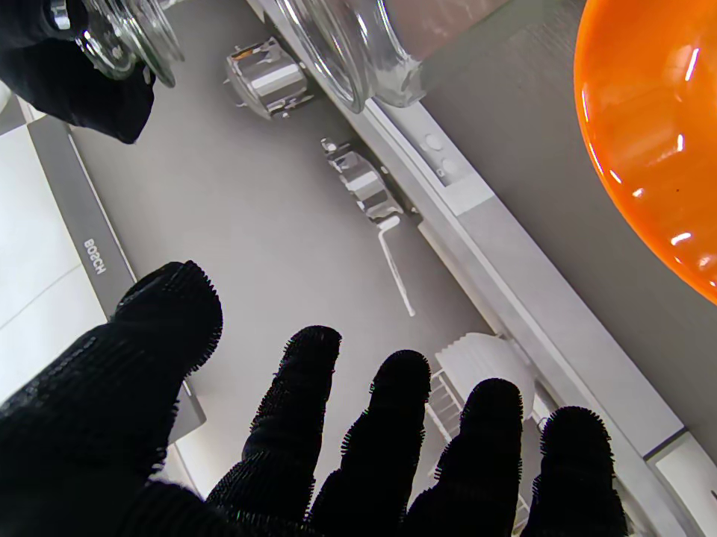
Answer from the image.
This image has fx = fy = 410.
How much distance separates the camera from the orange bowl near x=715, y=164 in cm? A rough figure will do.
20 cm.
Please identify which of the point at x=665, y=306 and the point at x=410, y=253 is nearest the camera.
The point at x=665, y=306.
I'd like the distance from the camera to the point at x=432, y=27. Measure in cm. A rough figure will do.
19 cm.
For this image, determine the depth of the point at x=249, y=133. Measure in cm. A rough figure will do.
57 cm.
